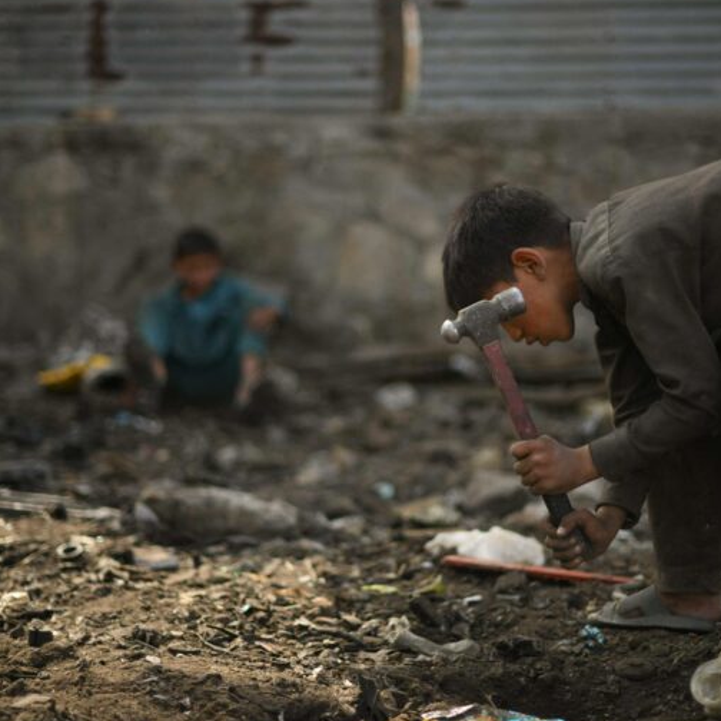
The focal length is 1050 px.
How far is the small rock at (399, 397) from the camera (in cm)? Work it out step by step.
Endpoints: (375, 401), (418, 393)
True size ≈ 23.5 cm
Size in the image = √((418 − 375)² + (401 − 393)²) = 44 px
Distance = focal length × true size / size in the image = 1050 × 23.5 / 44 = 560.8 cm
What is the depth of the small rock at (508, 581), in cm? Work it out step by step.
Endpoints: (494, 581), (528, 581)
True size ≈ 9.7 cm
Size in the image = 528 − 494 = 34 px
Distance = focal length × true size / size in the image = 1050 × 9.7 / 34 = 299.6 cm
